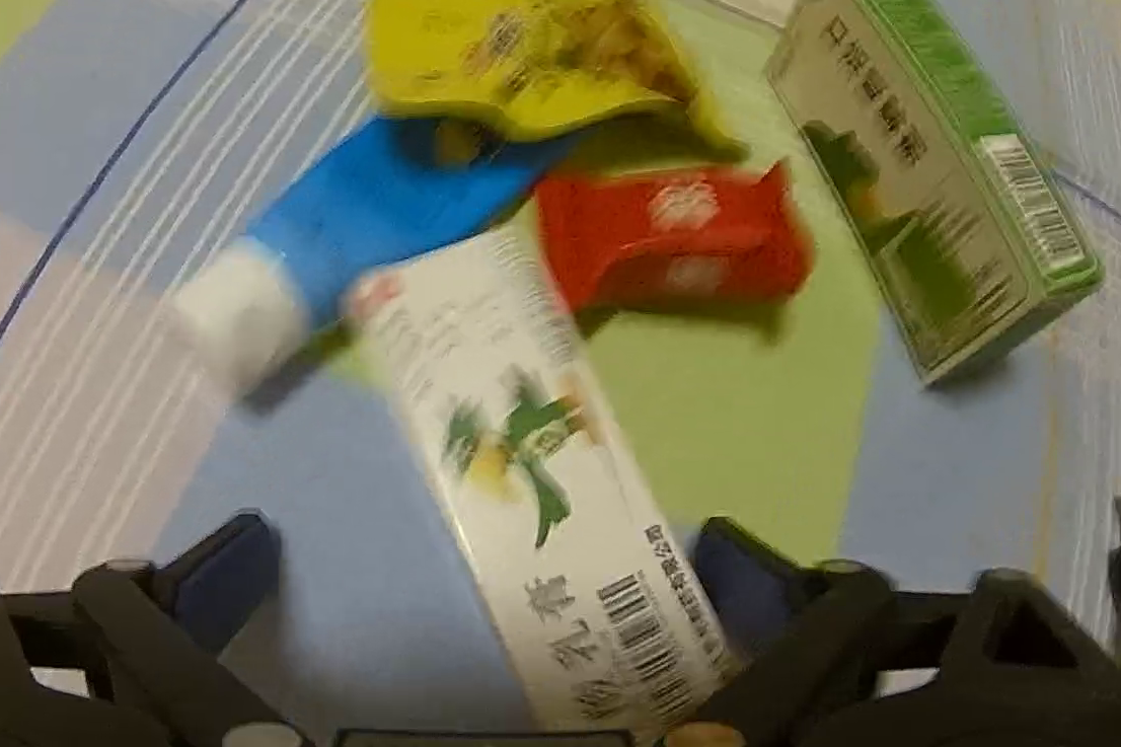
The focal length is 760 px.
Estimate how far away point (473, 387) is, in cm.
15.5
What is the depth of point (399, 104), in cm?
18.7
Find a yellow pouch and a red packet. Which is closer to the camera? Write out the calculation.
Yellow pouch: pixel (542, 52), depth ≈ 19.6 cm
Red packet: pixel (683, 235), depth ≈ 16.6 cm
Compare the depths: 16.6 < 19.6
Answer: red packet
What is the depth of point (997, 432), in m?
0.180
